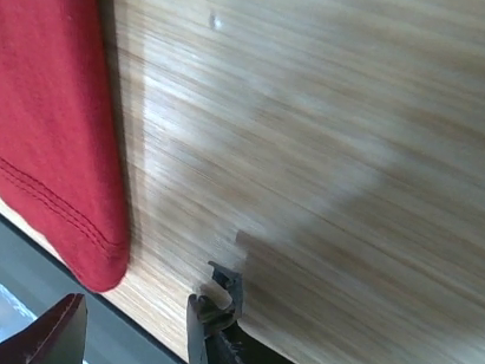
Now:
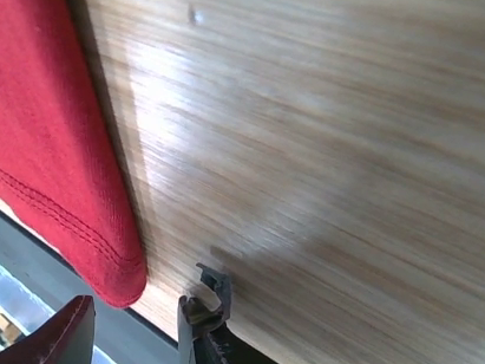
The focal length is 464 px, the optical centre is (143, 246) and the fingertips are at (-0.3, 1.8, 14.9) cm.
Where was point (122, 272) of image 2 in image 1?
[107, 256]
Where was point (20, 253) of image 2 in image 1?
out of view
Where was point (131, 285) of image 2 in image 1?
[114, 269]
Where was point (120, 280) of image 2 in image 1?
[105, 264]
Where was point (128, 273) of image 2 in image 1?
[113, 257]
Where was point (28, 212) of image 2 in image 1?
[16, 195]
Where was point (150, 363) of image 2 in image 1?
[116, 354]
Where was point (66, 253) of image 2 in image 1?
[51, 238]
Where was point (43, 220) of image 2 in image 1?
[30, 204]
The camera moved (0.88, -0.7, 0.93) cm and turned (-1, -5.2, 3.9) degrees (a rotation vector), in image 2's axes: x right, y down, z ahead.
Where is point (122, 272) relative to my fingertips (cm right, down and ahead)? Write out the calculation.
Match in image 1: (107, 256)
Lens distortion: small
Without the rotation = (107, 256) rotated by (1, 5.2, -3.9) degrees = (150, 249)
Disparity in x = 150 - 122 = 28 px
Pixels from centre = 150 - 143 = 7 px
Depth = (focal length * move right - pixels from centre * move ahead) / disparity = (464 * 0.88 - 7 * 0.93) / 28 = (408.32 - 6.51) / 28 = 401.81 / 28 = 14.4 cm
Right of the camera = (x - centre x) * depth / focal length = (122 - 143) * 14.4 / 464 = -0.7 cm
Down from the camera = (y - centre y) * depth / focal length = (272 - 246) * 14.4 / 464 = 0.8 cm
From the fingertips = (right, down, depth) - fingertips = (-0.7, 0.8, 14.4) - (-0.3, 1.8, 14.9) = (-0.4, -1.0, -0.5) cm
Between the fingers? maybe
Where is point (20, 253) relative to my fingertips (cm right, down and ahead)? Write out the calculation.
Match in image 1: out of view, so can't triangulate
Depth by eye ~ 29.0 cm
Right of the camera = (x - centre x) * depth / focal length = (20 - 143) * 29.0 / 464 = -7.7 cm
Down from the camera = (y - centre y) * depth / focal length = (253 - 246) * 29.0 / 464 = 0.4 cm
From the fingertips = (right, down, depth) - fingertips = (-7.7, 0.4, 29.0) - (-0.3, 1.8, 14.9) = (-7.4, -1.4, 14.1) cm
Between the fingers? no
